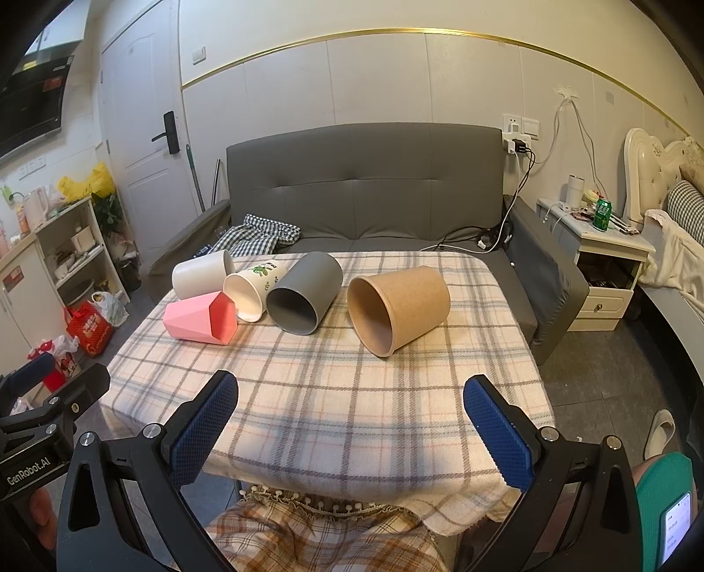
[request] I need the width of the grey-blue cup seen at column 319, row 273.
[reply] 6.5 cm.
[request] the brown paper cup seen at column 392, row 308, width
[reply] 7.4 cm.
[request] Give an estimate of the overall length of the brown paper cup seen at column 392, row 308.
[reply] 11.5 cm.
[request] Can you estimate how long the grey-blue cup seen at column 319, row 273 is?
[reply] 11.4 cm.
[request] Could you estimate how far the grey-blue cup seen at column 319, row 273 is from the camera?
[reply] 33.1 cm.
